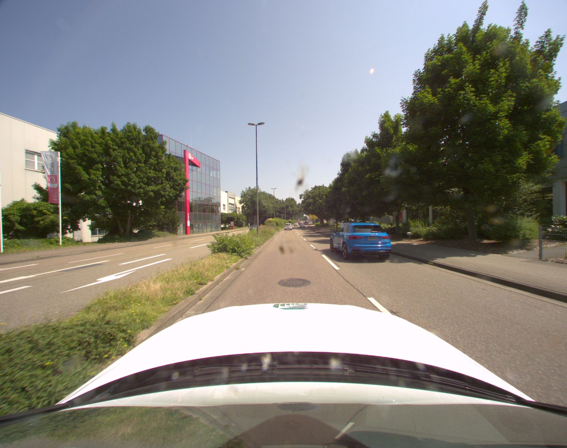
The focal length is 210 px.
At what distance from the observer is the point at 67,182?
61.3ft

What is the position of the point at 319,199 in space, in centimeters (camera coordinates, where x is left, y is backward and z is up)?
(-763, -5045, 542)

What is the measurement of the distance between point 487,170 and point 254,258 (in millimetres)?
10288

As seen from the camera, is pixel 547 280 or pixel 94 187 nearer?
pixel 547 280

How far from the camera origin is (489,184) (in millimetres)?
8891

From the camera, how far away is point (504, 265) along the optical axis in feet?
21.4

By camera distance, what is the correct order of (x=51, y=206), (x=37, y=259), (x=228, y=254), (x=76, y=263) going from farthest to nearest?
(x=51, y=206) > (x=37, y=259) > (x=76, y=263) > (x=228, y=254)

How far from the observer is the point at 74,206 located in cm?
1857

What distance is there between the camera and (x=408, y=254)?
9.51 meters

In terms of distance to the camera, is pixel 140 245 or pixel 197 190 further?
pixel 197 190

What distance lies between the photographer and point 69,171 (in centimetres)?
1843

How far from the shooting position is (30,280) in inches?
264

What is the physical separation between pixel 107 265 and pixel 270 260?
22.6 feet

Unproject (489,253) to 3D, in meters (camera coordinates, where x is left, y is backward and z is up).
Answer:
(-8.35, -8.79, -1.25)

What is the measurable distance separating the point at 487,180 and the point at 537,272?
185 inches

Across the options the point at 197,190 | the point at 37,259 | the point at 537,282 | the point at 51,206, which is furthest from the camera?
the point at 197,190

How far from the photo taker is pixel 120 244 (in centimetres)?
1996

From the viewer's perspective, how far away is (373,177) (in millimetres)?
19909

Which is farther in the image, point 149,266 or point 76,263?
point 76,263

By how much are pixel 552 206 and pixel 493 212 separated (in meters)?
4.84

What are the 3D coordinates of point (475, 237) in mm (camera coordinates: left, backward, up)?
(-10008, -11282, -766)

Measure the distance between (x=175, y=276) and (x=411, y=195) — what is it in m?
11.5

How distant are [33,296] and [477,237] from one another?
18565 mm
